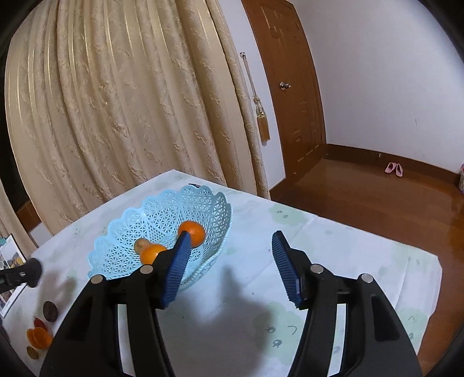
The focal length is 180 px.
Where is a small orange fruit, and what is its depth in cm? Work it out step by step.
Location: (197, 232)
Edge pixels: (181, 223), (203, 241)
Span in the image = √((203 − 181)² + (241 − 223)²) = 28 px
Actual span ≈ 3.8 cm
Depth = focal length × actual span ÷ span in the image = 180 × 3.8 ÷ 28 = 24.4 cm
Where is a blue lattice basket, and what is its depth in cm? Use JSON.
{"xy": [157, 220], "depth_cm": 29.2}
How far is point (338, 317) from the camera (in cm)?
10.6
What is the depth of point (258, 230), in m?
0.240
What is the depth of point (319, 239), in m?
0.194
